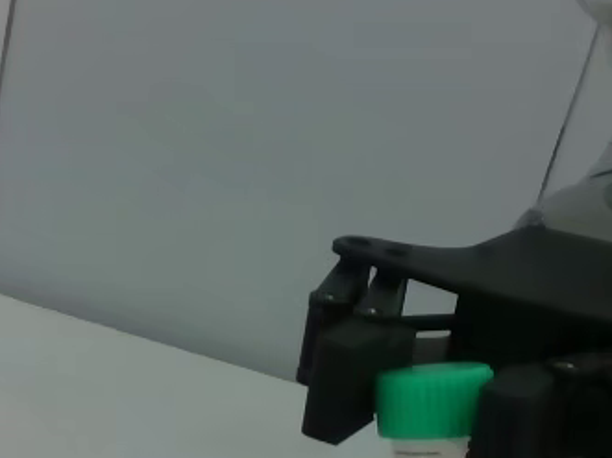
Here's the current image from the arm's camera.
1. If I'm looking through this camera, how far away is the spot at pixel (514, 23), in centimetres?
75.5cm
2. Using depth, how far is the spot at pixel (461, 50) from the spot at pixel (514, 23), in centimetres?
3.7cm
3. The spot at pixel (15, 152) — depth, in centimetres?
81.1cm
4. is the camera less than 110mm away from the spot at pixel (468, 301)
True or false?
false
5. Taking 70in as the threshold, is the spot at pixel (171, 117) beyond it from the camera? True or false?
false
